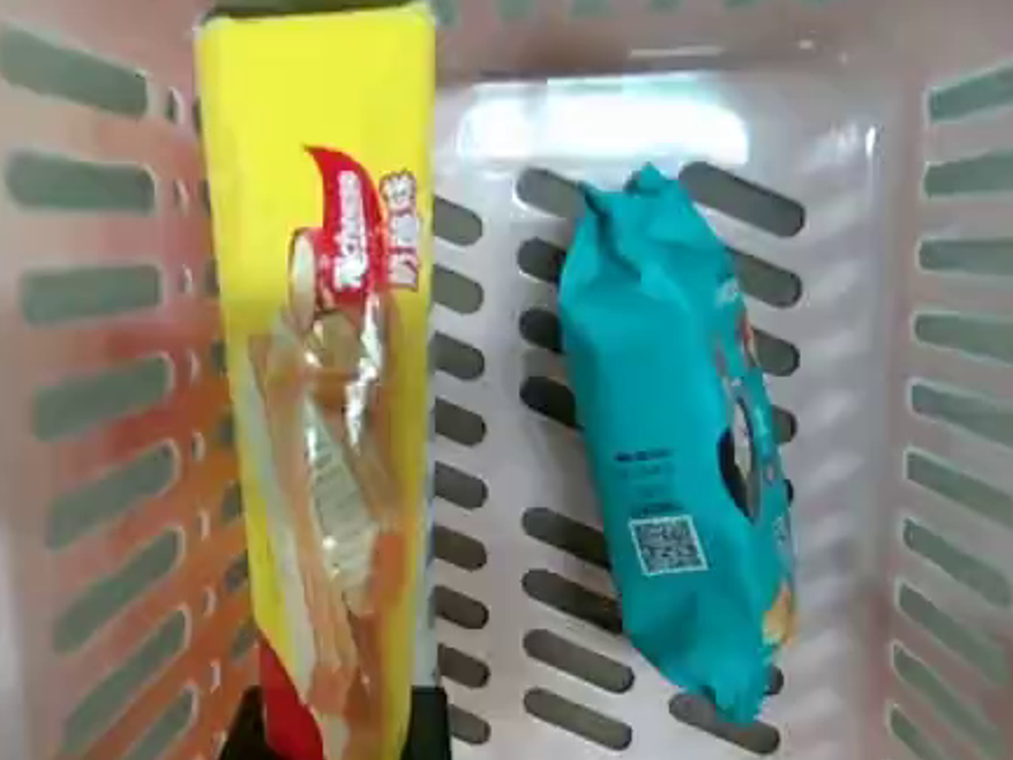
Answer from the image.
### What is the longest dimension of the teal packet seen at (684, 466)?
0.12 meters.

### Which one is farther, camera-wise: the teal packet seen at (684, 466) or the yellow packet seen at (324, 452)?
The teal packet.

